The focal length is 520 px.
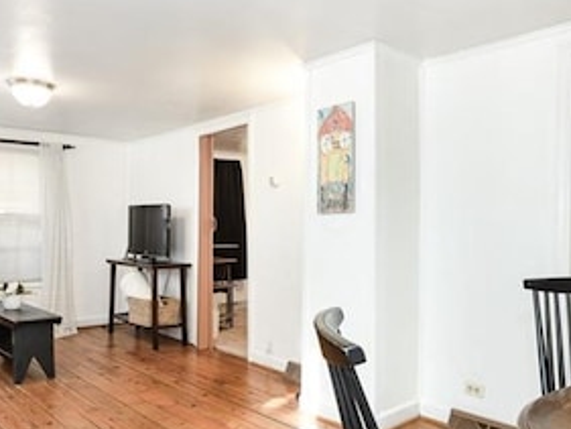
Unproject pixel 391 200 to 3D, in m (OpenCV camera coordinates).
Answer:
(0.63, -0.08, 3.10)

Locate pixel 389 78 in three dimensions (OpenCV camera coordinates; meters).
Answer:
(0.62, -0.80, 3.10)

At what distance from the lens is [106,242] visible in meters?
6.28

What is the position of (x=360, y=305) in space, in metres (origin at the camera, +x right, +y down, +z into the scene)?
(0.44, 0.54, 3.04)

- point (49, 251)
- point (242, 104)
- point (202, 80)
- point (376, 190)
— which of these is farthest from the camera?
point (49, 251)

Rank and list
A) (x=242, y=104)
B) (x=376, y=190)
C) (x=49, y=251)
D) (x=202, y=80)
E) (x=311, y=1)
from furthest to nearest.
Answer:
(x=49, y=251) → (x=242, y=104) → (x=202, y=80) → (x=376, y=190) → (x=311, y=1)

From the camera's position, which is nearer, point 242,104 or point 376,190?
point 376,190

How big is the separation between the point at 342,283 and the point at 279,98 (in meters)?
1.83

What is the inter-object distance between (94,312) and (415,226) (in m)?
4.37

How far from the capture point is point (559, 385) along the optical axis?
187 cm

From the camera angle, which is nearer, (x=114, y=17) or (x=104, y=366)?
(x=114, y=17)

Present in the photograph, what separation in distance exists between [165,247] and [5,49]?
256 centimetres

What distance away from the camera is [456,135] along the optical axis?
125 inches

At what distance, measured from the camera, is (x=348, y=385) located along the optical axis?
0.77 m

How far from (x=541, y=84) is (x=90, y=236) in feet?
16.6

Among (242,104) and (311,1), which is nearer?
(311,1)

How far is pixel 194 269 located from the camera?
5.30 m

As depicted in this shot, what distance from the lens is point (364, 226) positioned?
10.0 ft

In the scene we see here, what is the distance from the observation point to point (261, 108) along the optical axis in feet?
14.9

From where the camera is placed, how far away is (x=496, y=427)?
2.84m

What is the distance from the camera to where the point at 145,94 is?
4.23 metres

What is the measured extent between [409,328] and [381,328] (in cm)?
31

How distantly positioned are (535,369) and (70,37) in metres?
3.17
